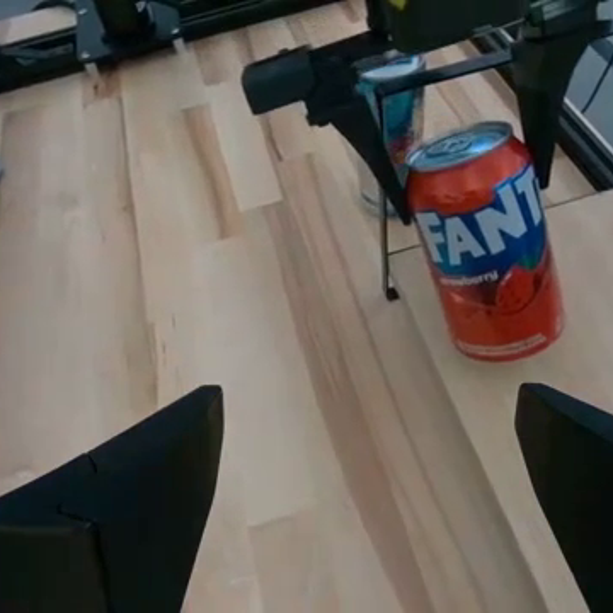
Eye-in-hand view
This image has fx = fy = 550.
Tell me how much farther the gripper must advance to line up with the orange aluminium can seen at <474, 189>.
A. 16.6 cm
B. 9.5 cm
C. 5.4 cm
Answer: A.
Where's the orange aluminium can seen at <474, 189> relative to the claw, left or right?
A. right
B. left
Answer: A.
